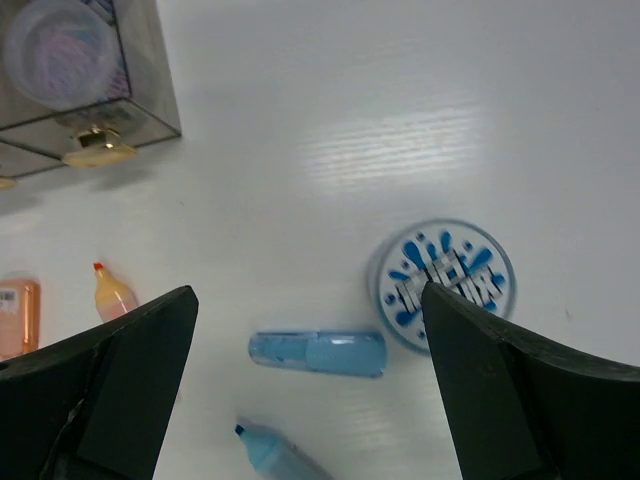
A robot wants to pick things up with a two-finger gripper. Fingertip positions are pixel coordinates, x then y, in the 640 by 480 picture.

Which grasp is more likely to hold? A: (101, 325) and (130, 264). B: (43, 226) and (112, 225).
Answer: A

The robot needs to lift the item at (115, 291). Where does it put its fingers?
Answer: [[82, 289], [153, 293]]

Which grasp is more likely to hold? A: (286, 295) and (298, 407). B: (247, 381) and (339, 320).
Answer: A

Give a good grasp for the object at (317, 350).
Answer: [[315, 387], [317, 315]]

